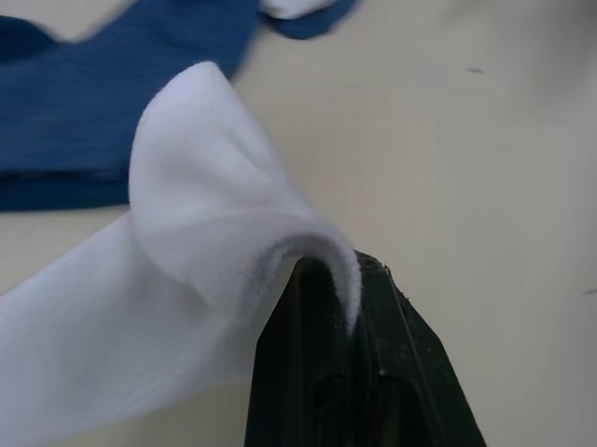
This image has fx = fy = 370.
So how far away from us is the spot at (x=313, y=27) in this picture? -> 239 millimetres
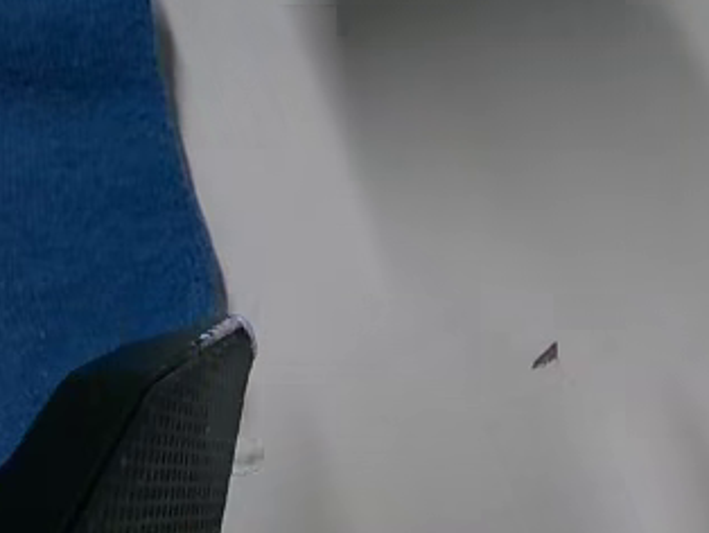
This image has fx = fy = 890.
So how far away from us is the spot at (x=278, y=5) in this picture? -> 202 millimetres
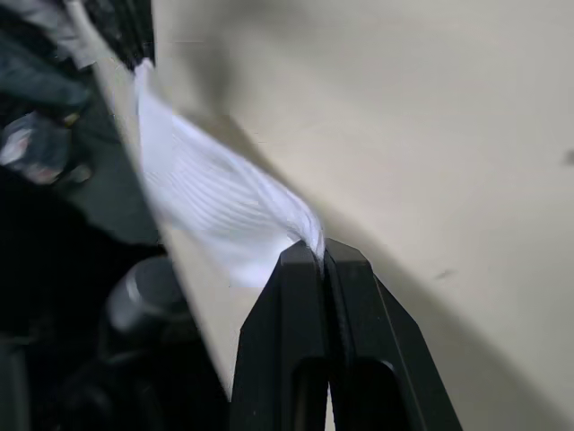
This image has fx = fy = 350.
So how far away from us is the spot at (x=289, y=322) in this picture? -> 62 millimetres
